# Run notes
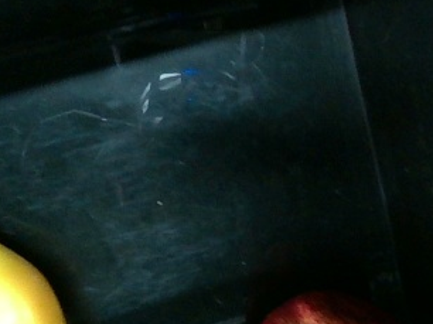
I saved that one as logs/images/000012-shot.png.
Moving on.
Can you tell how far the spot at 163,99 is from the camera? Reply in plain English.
The camera is 22.4 centimetres from the spot at 163,99.
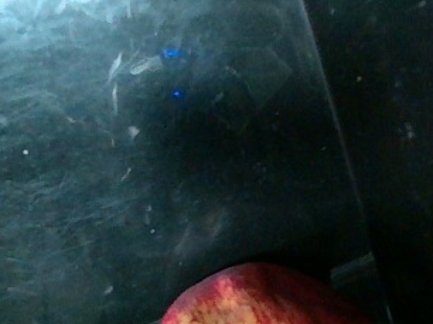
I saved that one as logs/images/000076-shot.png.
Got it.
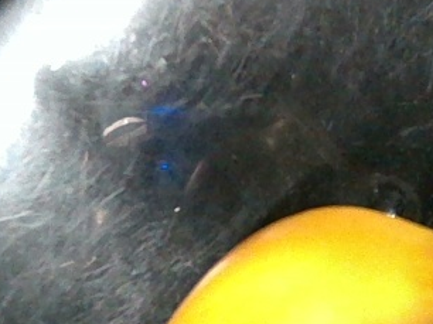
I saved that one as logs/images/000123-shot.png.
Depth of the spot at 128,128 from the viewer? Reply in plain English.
The depth is 12.8 centimetres.
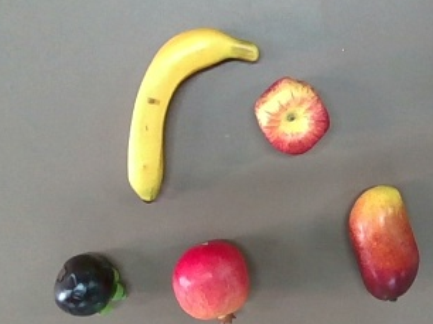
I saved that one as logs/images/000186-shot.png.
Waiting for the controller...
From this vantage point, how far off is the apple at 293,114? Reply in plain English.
Depth: 49.7 centimetres.
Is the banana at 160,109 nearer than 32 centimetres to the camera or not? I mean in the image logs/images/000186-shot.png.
Nope.
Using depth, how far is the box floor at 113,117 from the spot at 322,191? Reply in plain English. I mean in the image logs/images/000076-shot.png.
About 7.0 centimetres apart.
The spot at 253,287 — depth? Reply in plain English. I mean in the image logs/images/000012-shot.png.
About 24.2 centimetres.
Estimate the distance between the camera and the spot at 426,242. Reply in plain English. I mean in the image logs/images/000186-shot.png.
57.2 centimetres, roughly.
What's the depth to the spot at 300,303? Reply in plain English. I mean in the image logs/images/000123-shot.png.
Depth: 9.8 centimetres.
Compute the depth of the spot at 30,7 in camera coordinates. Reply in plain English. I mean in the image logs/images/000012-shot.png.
Roughly 15.2 centimetres from the viewpoint.
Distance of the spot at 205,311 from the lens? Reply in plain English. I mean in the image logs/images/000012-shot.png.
Depth: 24.4 centimetres.
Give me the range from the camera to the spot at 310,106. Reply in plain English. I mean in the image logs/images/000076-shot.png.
It's about 17.2 centimetres away.
